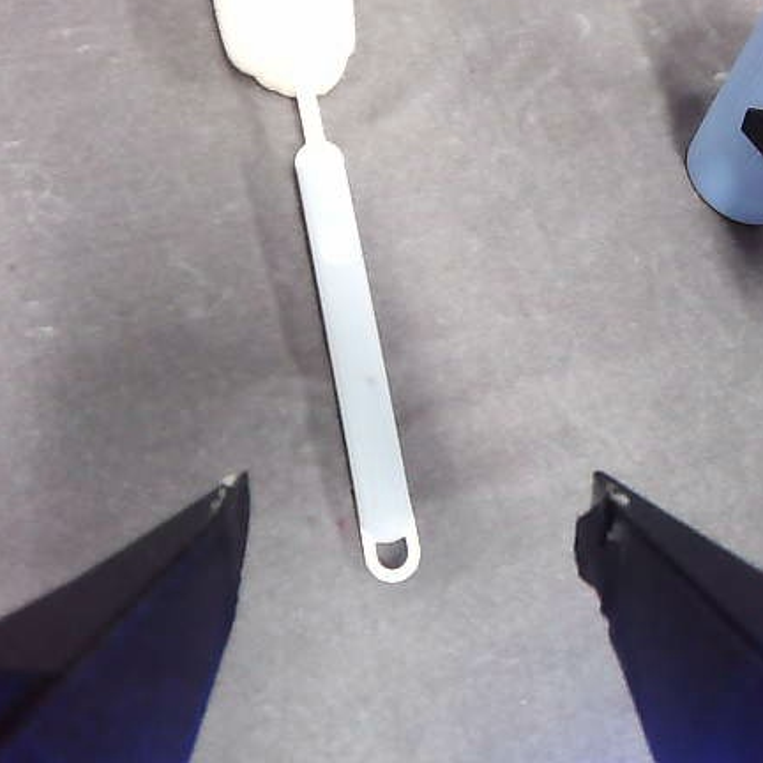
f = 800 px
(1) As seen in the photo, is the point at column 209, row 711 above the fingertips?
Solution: No.
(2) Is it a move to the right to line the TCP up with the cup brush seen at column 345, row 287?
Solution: No.
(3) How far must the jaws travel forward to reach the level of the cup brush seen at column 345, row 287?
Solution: About 17.7 centimeters along the axis.
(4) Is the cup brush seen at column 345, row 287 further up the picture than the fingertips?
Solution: Yes.
